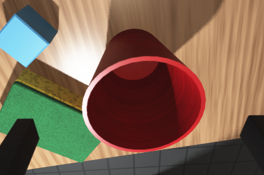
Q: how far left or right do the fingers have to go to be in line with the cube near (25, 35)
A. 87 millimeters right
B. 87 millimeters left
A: B
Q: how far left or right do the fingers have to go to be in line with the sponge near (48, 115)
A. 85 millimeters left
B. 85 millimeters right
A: A
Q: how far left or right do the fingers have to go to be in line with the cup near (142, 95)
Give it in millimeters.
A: 13 millimeters right.
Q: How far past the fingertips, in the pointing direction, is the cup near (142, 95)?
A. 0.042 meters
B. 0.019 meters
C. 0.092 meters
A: C
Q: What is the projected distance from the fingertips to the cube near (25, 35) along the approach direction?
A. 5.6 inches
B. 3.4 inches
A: B
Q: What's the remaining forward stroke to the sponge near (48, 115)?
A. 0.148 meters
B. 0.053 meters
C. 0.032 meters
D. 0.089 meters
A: D
